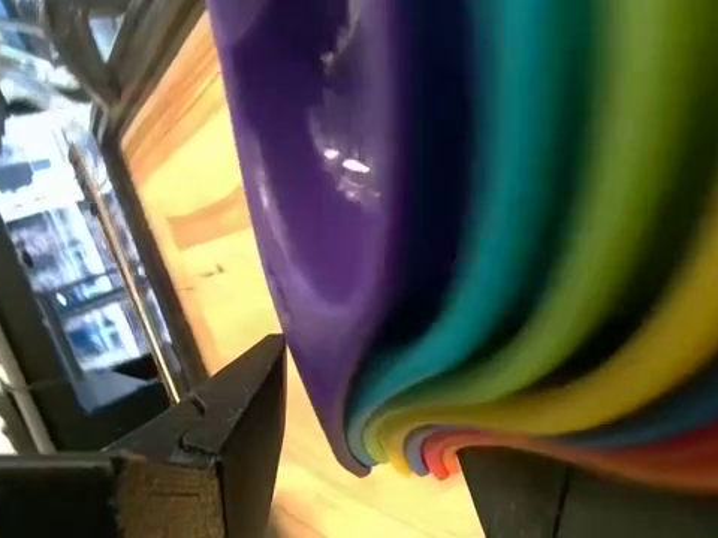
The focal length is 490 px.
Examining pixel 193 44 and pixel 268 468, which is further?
pixel 193 44

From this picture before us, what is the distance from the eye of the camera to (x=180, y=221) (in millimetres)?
323

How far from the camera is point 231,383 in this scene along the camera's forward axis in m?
0.077

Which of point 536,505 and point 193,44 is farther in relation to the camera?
point 193,44

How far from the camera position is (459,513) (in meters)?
0.194

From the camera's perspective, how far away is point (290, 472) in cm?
33.4

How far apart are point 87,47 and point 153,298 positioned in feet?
0.685

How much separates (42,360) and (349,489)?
61.3 centimetres

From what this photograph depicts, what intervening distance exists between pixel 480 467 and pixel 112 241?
0.425 meters

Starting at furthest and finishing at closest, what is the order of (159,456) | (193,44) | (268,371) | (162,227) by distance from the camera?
1. (162,227)
2. (193,44)
3. (268,371)
4. (159,456)

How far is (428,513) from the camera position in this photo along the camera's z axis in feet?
0.701

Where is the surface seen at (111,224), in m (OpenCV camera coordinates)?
(-0.220, -0.039, 0.414)

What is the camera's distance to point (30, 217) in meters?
2.111

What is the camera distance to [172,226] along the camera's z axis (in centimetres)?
33.8

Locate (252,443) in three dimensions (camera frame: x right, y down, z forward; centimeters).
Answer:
(-1.6, 2.6, 7.2)

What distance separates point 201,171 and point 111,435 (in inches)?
23.93

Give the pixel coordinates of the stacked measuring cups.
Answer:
[507,241]

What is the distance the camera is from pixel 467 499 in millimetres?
187
